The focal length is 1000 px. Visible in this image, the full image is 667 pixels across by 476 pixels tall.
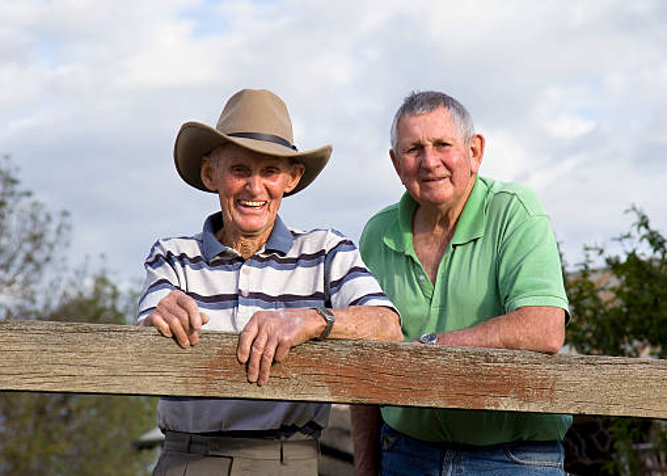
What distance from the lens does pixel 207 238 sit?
10.9 feet

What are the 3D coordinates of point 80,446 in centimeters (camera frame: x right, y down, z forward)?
(-607, 500, 2401)

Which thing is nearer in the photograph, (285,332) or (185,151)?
(285,332)

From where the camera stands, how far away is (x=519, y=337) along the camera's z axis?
3295mm

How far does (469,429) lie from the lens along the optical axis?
3543 millimetres

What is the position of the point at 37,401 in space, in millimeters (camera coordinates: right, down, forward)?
(-6489, 3590, 21946)

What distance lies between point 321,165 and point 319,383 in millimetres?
1089

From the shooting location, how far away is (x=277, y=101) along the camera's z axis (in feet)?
11.8

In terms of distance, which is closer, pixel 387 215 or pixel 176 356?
pixel 176 356

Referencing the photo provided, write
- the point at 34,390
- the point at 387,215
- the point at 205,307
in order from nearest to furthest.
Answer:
the point at 34,390, the point at 205,307, the point at 387,215

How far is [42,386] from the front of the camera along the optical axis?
2.45 meters

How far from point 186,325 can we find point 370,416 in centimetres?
164

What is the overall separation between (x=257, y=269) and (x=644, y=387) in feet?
4.08

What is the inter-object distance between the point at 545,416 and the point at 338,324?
1.10m

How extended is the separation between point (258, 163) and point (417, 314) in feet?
2.90

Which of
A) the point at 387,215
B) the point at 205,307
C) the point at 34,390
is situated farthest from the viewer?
the point at 387,215

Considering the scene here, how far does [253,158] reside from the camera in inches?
131

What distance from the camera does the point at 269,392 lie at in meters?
2.55

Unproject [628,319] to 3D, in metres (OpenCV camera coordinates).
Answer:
(2.75, 0.76, 9.26)

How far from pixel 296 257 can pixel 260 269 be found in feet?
0.42

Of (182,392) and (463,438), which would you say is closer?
(182,392)

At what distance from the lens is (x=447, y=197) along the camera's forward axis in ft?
12.5

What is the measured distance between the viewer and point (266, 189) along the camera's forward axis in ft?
10.8
